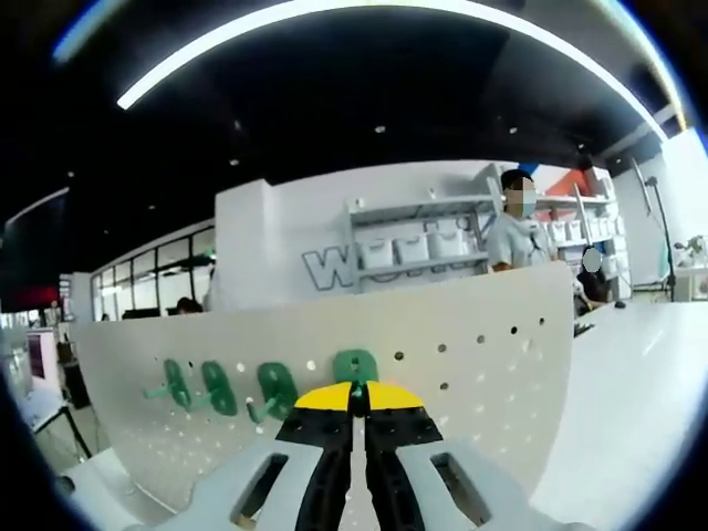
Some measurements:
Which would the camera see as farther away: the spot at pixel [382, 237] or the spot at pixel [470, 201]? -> spot at pixel [382, 237]
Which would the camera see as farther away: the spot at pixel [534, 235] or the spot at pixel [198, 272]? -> spot at pixel [198, 272]
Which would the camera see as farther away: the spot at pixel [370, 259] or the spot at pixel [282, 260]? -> spot at pixel [282, 260]
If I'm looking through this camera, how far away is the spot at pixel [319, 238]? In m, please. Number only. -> 2.69
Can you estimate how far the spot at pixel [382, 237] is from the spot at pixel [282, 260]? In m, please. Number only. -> 1.20
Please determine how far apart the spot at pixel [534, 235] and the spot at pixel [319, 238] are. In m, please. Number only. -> 2.20
